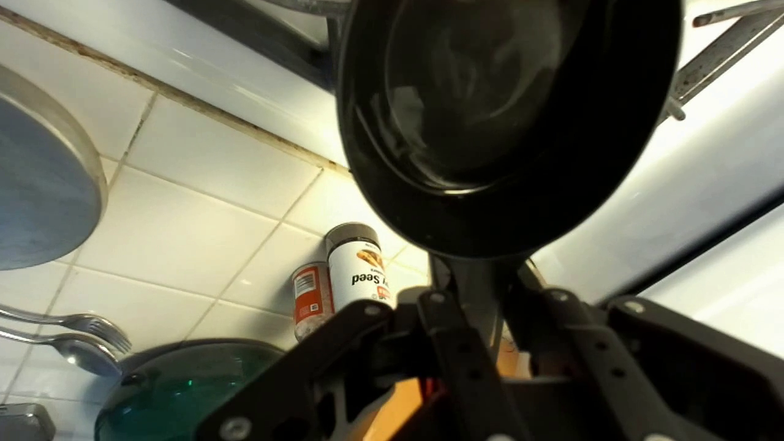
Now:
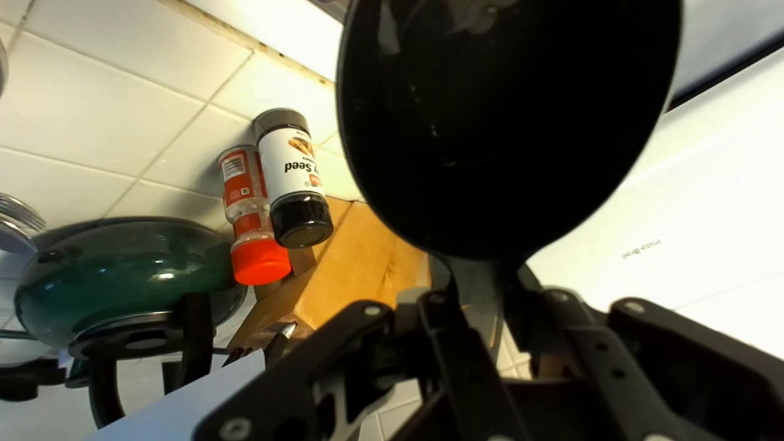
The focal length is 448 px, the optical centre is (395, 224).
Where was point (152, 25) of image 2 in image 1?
[232, 152]
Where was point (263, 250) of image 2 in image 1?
hidden
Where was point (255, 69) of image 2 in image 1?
[325, 186]
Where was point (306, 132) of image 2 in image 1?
[376, 244]
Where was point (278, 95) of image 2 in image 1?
[348, 210]
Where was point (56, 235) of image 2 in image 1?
[140, 358]
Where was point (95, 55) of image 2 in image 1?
[183, 182]
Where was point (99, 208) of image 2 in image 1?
[181, 330]
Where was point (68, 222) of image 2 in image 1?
[153, 344]
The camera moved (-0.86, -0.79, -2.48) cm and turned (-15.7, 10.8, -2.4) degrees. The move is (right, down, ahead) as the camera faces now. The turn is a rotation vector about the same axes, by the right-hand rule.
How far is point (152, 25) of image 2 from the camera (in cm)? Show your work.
Match in image 1: (232, 152)
Lens distortion: small
Corrected for the turn = (232, 152) rotated by (15.7, -10.8, 2.4) degrees = (112, -9)
Parallax in x = 112 - 152 = -40 px
Pixels from centre = 112 - 395 = -283 px
Depth = (focal length · move right - pixels from centre · move ahead) / parallax = (448 · (-0.86) - (-283) · (-2.48)) / (-40) = (-385.28 - 701.84) / (-40) = -1087.12 / (-40) = 27.2 cm
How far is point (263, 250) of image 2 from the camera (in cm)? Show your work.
Match in image 1: hidden, so can't triangulate
Depth by eye ≈ 35.1 cm
